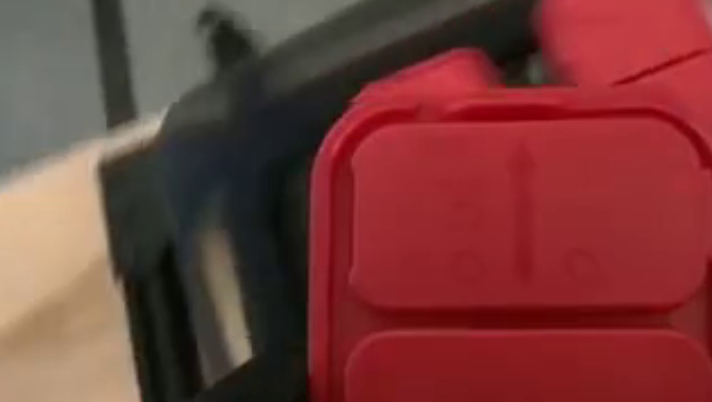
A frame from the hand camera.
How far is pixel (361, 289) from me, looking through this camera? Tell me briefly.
Looking through the camera, pixel (361, 289) is about 8.1 cm away.
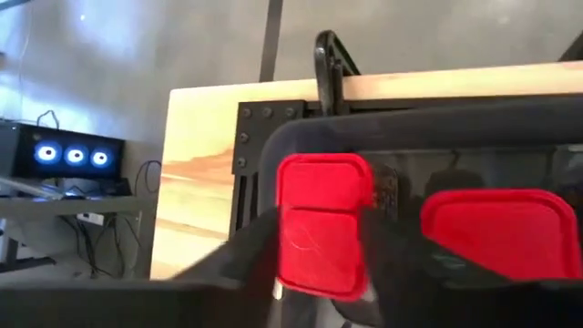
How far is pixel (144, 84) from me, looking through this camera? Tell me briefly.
Looking through the camera, pixel (144, 84) is about 167.3 cm away.
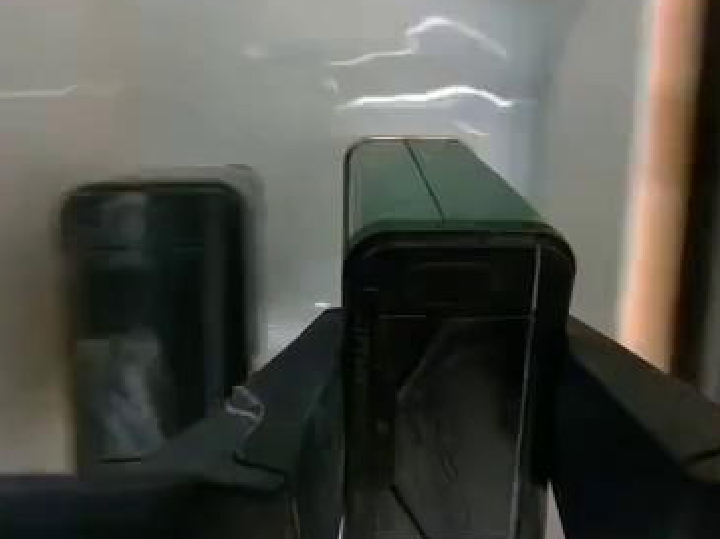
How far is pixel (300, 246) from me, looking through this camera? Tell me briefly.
Looking through the camera, pixel (300, 246) is about 20.2 cm away.
